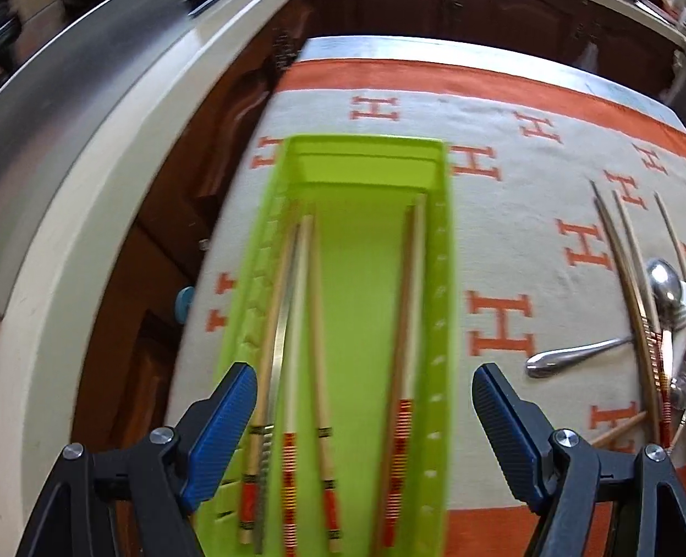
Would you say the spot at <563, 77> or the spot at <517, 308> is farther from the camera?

The spot at <563, 77> is further.

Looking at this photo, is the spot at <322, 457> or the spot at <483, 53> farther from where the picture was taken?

The spot at <483, 53> is the more distant one.

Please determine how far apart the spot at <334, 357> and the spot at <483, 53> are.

Straight line: 45.6 centimetres.

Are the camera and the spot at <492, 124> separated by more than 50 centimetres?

no

